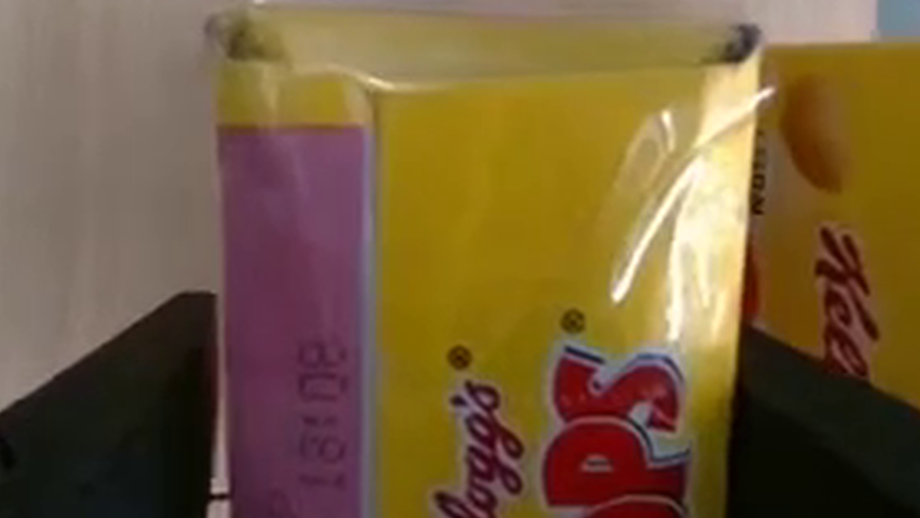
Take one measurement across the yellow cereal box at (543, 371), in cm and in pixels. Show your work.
Actual span ≈ 3.8 cm
Opposite edges: (229, 371), (733, 371)
Apparent span = 733 - 229 = 504 px
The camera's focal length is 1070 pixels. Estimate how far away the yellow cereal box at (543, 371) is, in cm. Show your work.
Depth = focal length · actual span / apparent span = 1070 · 3.8 / 504 = 8.1 cm
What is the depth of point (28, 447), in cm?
7.2
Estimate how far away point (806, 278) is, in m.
0.112
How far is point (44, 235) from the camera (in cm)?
19.3
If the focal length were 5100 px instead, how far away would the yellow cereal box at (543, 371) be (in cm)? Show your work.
Depth = focal length · actual span / apparent span = 5100 · 3.8 / 504 = 38.5 cm
